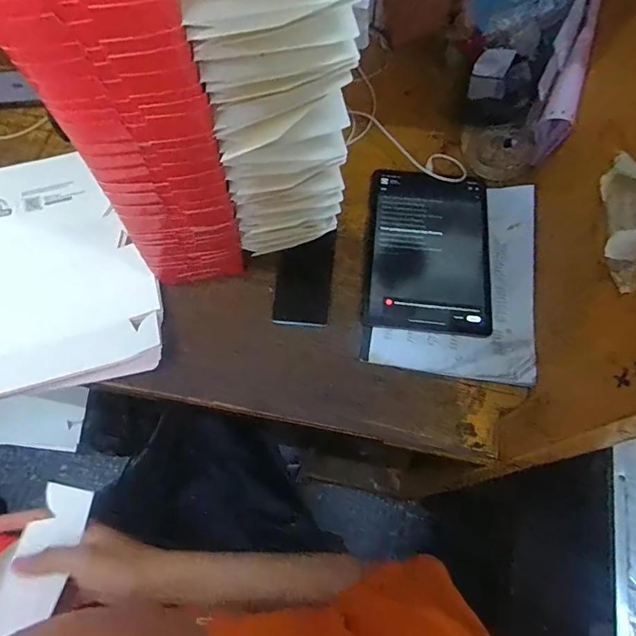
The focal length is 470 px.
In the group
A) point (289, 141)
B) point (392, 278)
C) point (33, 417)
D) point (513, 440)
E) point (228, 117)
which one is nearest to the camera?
point (228, 117)

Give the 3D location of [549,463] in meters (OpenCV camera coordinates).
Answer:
(0.234, 0.147, 0.472)

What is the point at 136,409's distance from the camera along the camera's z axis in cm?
120.6

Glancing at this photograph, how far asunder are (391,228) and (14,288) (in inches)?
20.58

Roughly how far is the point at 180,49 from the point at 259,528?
575 millimetres

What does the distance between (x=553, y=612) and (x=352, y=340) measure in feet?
1.256

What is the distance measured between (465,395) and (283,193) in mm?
321

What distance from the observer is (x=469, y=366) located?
1.815ft

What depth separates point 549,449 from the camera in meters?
0.467

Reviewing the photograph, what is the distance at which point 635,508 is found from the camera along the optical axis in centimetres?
49.1

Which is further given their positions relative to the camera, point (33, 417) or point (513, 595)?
point (33, 417)

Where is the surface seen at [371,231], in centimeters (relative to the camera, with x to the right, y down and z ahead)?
(7.4, -12.1, 65.4)

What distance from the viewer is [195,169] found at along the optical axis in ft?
1.407

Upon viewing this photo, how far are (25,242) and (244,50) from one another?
471 mm

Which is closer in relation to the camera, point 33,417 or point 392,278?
point 392,278

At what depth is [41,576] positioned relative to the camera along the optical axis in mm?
414

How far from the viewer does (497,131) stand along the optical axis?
701 millimetres

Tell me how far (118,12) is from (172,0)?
33 mm

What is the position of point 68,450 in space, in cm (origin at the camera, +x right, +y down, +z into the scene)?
(-61.2, 32.6, 114.4)

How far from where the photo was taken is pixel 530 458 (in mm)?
504

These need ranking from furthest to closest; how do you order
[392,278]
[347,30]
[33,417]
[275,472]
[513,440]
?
1. [33,417]
2. [275,472]
3. [392,278]
4. [513,440]
5. [347,30]

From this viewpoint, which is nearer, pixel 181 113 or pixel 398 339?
pixel 181 113

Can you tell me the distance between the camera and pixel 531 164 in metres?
0.661
